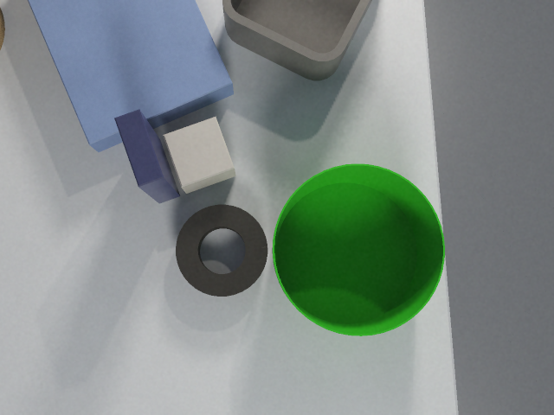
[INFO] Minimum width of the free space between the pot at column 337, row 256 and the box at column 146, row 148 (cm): 7 centimeters
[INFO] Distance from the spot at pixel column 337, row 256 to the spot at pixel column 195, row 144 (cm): 12 centimeters
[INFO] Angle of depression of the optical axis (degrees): 84 degrees
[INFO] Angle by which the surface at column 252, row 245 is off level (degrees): 0 degrees
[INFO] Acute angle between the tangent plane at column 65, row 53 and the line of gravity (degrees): 90 degrees
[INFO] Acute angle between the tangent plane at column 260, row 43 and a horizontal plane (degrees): 90 degrees
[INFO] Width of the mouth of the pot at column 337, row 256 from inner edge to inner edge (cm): 10 centimeters
